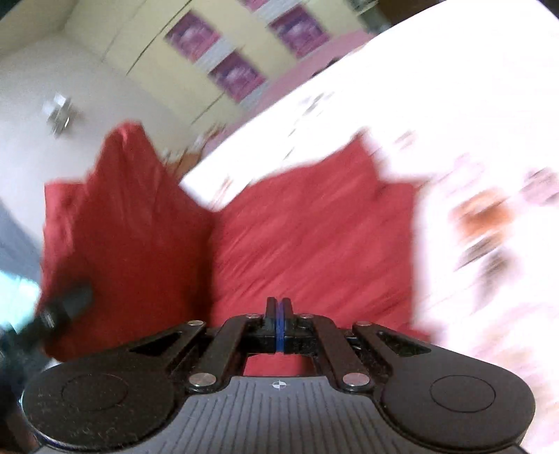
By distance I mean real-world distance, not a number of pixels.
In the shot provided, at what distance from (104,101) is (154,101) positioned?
63.2cm

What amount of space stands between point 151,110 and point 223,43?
955 mm

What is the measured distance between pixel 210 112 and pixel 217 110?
0.268 ft

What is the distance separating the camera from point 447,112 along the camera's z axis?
234 mm

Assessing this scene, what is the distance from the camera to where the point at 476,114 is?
0.670ft

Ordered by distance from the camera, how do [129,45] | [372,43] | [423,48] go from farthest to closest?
[129,45], [372,43], [423,48]

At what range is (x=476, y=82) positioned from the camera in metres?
0.218

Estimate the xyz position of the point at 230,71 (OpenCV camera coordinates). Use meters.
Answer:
(-0.503, -1.651, 2.122)

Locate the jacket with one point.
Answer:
[307,230]

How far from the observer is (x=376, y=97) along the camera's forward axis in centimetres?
34.6

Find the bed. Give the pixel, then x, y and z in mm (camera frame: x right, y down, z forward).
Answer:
(454, 104), at (207, -164, 231)

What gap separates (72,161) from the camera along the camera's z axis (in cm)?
128.5

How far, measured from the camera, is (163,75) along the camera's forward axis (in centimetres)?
202.5

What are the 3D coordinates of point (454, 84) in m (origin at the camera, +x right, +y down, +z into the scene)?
(0.228, -0.207, 0.243)

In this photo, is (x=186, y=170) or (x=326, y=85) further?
(x=186, y=170)

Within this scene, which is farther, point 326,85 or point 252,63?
point 252,63

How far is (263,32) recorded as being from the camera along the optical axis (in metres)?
1.840

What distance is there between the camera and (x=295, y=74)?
159.0 centimetres

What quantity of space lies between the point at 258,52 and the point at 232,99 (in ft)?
1.836
